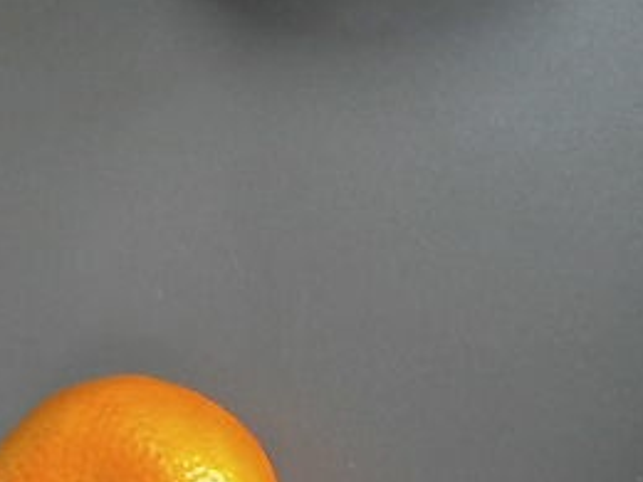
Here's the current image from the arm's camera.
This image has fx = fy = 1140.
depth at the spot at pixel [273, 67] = 33 centimeters
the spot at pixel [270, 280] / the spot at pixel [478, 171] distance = 6 centimeters
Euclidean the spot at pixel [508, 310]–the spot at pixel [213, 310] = 8 centimeters
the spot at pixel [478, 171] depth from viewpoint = 31 centimeters
